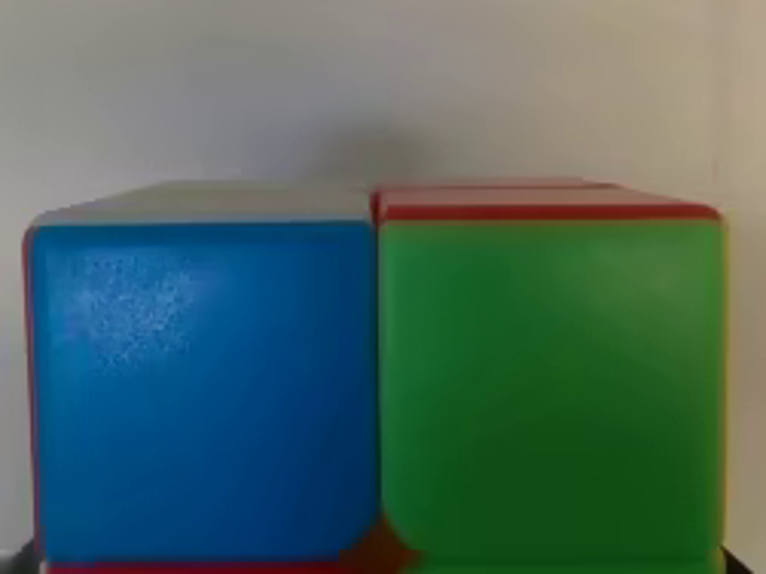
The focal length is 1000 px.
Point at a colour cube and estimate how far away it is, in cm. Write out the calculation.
Position in the image: (376, 386)
Endpoints: (38, 474), (721, 474)
Apparent size = 721 - 38 = 683 px
Actual size ~ 5.1 cm
Distance from the camera = focal length * actual size / apparent size = 1000 * 5.1 / 683 = 7.5 cm
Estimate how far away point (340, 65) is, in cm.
19.3
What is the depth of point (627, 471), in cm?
7.4
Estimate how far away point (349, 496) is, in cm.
7.3
